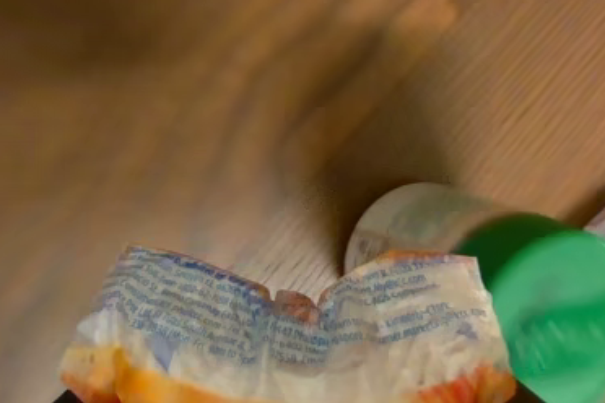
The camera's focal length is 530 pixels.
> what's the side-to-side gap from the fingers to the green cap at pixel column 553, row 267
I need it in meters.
right: 0.080 m
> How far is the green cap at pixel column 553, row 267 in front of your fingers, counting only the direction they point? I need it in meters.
around 0.059 m
